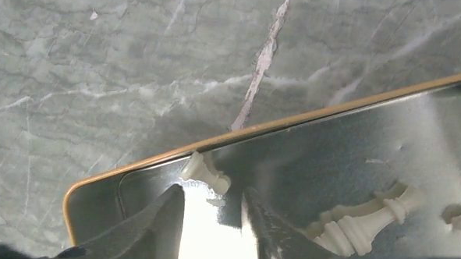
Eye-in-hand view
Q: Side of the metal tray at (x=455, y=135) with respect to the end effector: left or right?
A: I'm going with right.
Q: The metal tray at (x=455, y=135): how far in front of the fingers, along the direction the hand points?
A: 25 millimeters in the pointing direction.
